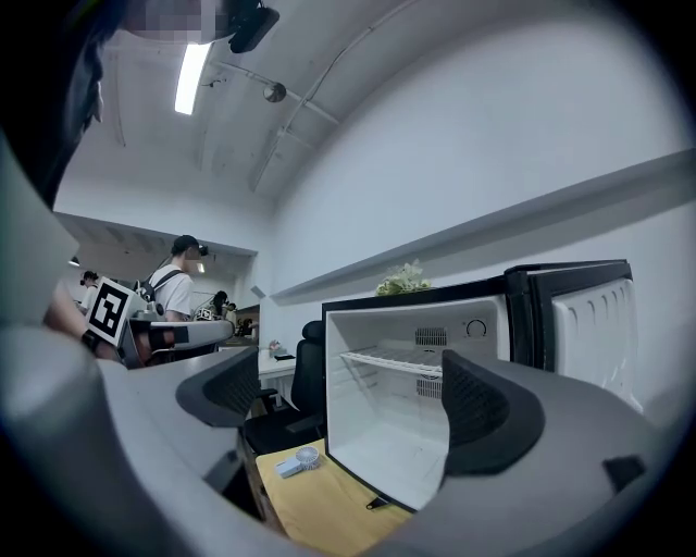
Distance of the shelf @ x=393, y=362 from the lens? Roughly is fine.
Approximately 323 millimetres
Where along the depth axis is the leafy plant @ x=405, y=280, counting from the camera? Roughly is fine.
Approximately 456 millimetres
which of the spot at pixel x=233, y=288 and the spot at pixel x=315, y=369 does the camera see from farther away
The spot at pixel x=233, y=288
